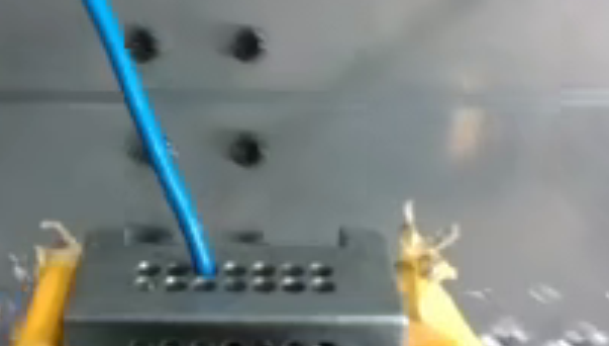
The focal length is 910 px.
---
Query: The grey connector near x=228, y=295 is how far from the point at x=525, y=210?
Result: ~161 millimetres
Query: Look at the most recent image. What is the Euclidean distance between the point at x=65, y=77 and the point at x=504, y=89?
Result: I'd say 125 millimetres.
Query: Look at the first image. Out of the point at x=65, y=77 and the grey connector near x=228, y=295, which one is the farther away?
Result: The point at x=65, y=77, it's more distant.
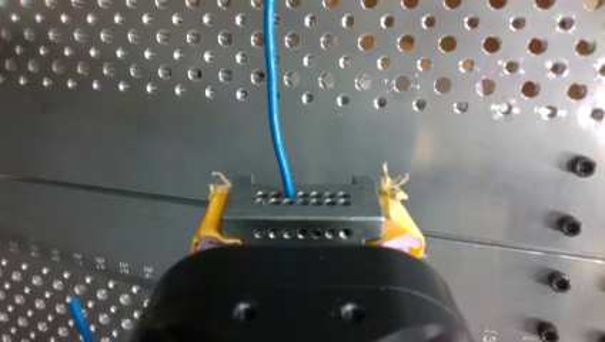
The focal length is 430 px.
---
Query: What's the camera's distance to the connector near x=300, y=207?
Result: It's 113 millimetres away.
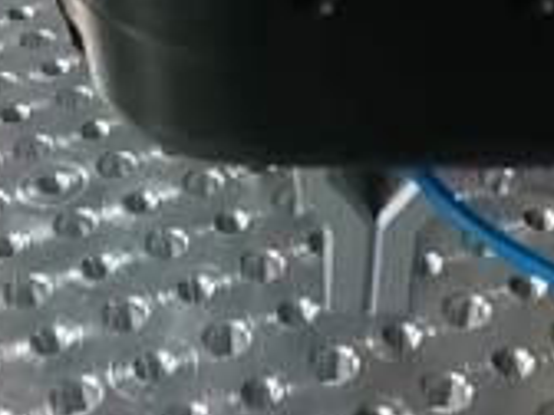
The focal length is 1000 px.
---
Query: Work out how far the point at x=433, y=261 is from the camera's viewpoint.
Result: 195 millimetres, roughly.
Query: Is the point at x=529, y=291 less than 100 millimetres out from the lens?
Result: Nope.
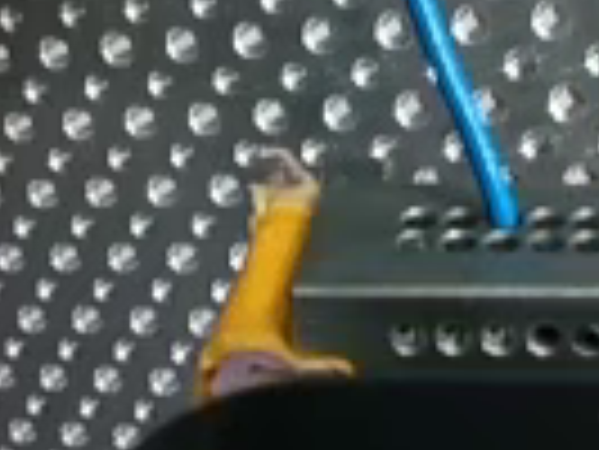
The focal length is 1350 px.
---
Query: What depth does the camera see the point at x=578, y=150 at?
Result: It's about 303 millimetres away.
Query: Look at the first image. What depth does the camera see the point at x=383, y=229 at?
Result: 264 millimetres, roughly.
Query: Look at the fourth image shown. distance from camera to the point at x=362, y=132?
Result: About 331 millimetres.
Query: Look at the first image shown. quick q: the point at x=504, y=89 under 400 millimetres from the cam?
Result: Yep.
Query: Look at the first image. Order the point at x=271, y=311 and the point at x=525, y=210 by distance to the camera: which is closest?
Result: That's the point at x=271, y=311.
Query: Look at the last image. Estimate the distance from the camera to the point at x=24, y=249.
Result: 407 millimetres, roughly.
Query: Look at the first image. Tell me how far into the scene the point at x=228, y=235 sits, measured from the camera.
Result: About 271 millimetres from the camera.
